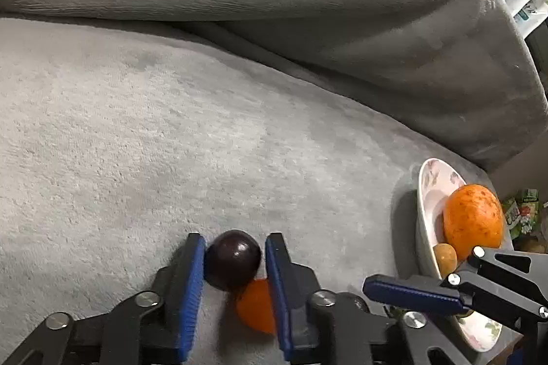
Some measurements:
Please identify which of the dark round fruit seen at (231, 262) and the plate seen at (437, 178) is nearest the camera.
the dark round fruit
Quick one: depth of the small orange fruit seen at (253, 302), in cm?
~10.9 cm
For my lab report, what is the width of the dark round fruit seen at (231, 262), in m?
~0.022 m
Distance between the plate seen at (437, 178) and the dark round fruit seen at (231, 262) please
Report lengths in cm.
~22.2 cm
